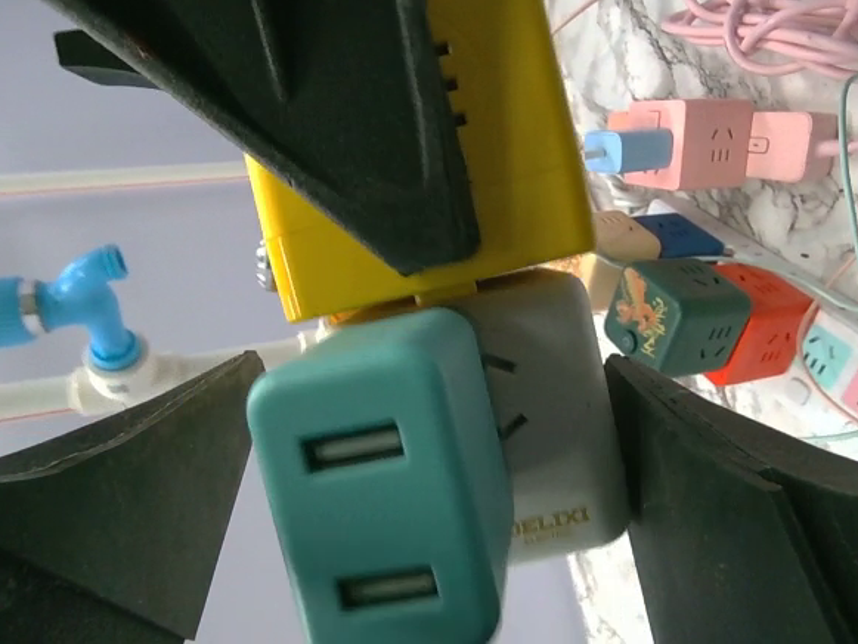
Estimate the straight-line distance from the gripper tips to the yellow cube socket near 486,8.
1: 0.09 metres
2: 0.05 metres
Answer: 1
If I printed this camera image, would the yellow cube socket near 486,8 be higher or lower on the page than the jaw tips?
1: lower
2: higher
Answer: 2
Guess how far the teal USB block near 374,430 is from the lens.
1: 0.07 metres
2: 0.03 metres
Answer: 1
